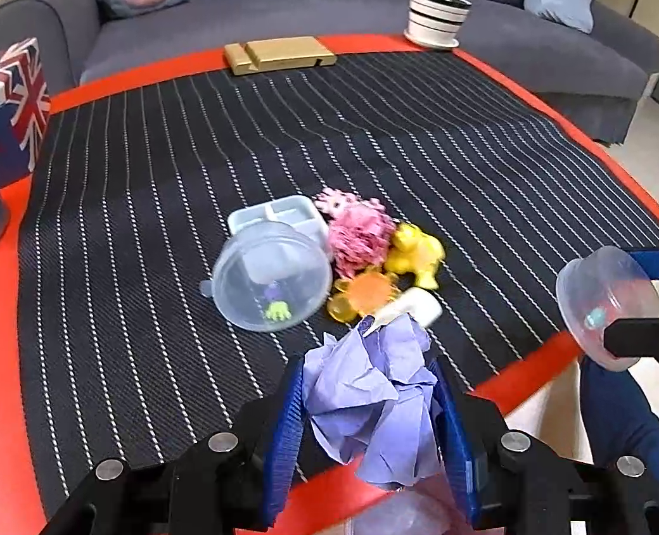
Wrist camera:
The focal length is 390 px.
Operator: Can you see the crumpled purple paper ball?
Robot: Yes
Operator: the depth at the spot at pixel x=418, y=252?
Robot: 22.7 cm
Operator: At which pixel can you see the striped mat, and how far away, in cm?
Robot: x=300, y=148, 30.3 cm
